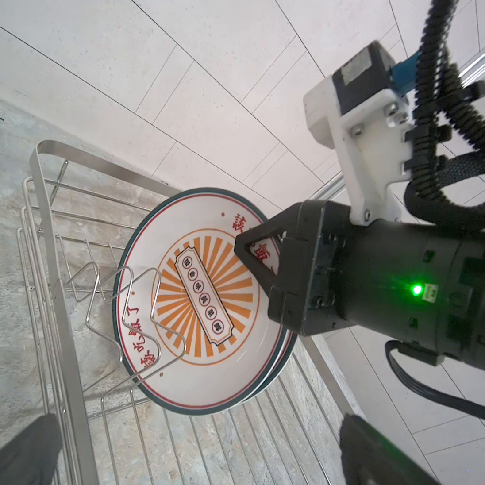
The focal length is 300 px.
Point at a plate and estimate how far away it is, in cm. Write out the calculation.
Location: (205, 312)
Edge pixels: (173, 196), (218, 411)
Size in the image = sqrt((218 - 173)^2 + (411 - 196)^2) = 220 px
True size: about 18.8 cm
Distance from the camera = focal length * true size / size in the image = 300 * 18.8 / 220 = 25.6 cm
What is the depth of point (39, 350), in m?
0.24
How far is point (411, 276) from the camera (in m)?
0.15
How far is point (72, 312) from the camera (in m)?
0.28
